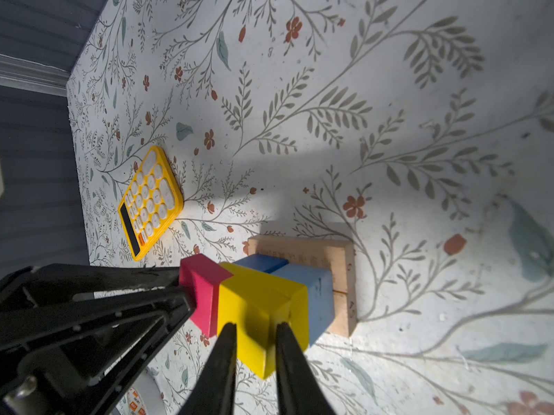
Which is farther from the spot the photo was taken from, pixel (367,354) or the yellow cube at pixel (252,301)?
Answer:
pixel (367,354)
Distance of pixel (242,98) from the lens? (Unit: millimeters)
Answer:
183
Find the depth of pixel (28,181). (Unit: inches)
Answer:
19.2
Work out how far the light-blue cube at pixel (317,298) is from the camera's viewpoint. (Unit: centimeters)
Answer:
12.4
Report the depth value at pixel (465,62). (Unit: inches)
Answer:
4.2
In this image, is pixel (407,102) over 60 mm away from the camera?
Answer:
yes
